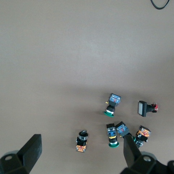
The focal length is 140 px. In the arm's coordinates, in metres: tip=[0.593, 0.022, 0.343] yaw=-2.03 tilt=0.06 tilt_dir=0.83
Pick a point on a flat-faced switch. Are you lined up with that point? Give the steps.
Flat-faced switch: at (147, 108)
Where the gripper would land: (94, 94)
Offset right in the image ≈ 0.182 m
Offset up in the image ≈ -0.046 m
Image right, in the arm's axes = (cos(yaw), sin(yaw)) = (cos(-2.03), sin(-2.03)) = (-0.443, -0.896)
Image up, in the arm's axes = (-sin(yaw), cos(yaw)) = (0.896, -0.443)
Move = offset right × image right + offset up × image up = 0.182 × (-0.443, -0.896) + (-0.046) × (0.896, -0.443) = (-0.122, -0.143) m
New position = tip + move = (0.593, 0.022) + (-0.122, -0.143) = (0.471, -0.121) m
Length of the move = √((-0.122)² + (-0.143)²) = 0.188 m
Lined up (within 0.02 m)? 0.188 ≥ 0.02, so no
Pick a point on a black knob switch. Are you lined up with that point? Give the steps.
Black knob switch: at (81, 140)
Where the gripper would land: (94, 94)
Offset right in the image ≈ -0.049 m
Offset up in the image ≈ -0.166 m
Image right, in the arm's axes = (cos(yaw), sin(yaw)) = (cos(-2.03), sin(-2.03)) = (-0.443, -0.896)
Image up, in the arm's axes = (-sin(yaw), cos(yaw)) = (0.896, -0.443)
Move = offset right × image right + offset up × image up = -0.049 × (-0.443, -0.896) + (-0.166) × (0.896, -0.443) = (-0.127, 0.117) m
New position = tip + move = (0.593, 0.022) + (-0.127, 0.117) = (0.466, 0.139) m
Length of the move = √((-0.127)² + 0.117²) = 0.173 m
Lined up (within 0.02 m)? 0.173 ≥ 0.02, so no
